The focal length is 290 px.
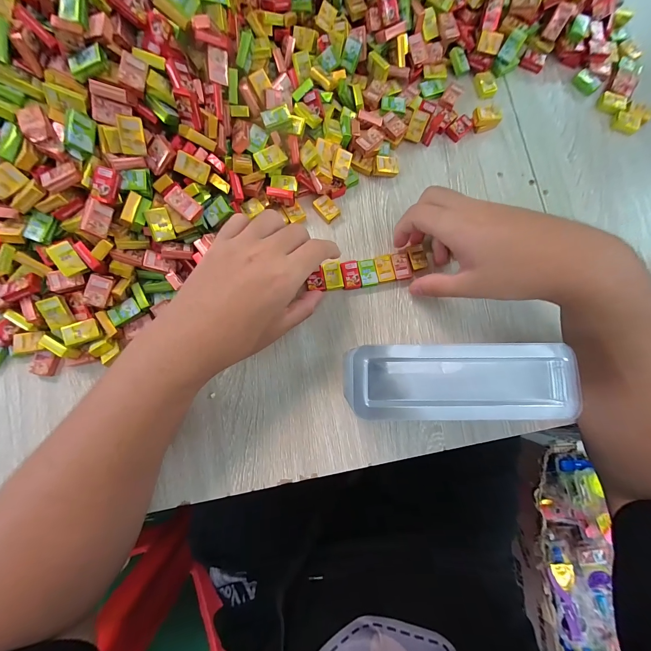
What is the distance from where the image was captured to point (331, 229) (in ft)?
0.965

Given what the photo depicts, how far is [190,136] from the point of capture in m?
0.237

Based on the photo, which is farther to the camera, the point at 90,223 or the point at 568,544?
the point at 568,544

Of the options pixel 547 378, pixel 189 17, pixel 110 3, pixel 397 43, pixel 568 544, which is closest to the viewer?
pixel 547 378

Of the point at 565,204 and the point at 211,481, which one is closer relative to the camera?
the point at 211,481

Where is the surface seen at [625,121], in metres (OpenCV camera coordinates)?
(0.331, -0.225, 0.320)

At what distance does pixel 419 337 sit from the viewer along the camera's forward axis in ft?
0.919

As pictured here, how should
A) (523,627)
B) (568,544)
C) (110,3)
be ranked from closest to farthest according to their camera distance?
(110,3), (523,627), (568,544)

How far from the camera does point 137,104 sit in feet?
0.759

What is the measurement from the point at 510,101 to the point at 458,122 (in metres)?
0.075

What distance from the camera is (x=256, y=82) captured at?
264 millimetres

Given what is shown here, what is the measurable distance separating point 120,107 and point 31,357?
0.746 feet

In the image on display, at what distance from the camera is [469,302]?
28.7cm

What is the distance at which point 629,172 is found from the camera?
1.042 ft

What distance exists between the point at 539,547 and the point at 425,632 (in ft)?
1.484

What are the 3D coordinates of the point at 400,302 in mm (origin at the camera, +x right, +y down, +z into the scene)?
(74, -22, 285)

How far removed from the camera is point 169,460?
0.258 m

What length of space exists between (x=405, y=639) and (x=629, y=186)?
20.61 inches

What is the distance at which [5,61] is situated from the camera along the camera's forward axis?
207 mm

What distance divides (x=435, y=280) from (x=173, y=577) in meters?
0.746

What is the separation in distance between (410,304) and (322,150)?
173 millimetres

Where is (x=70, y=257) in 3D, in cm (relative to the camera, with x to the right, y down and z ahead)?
(-21.0, -5.6, 23.8)

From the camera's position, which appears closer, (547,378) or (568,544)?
(547,378)
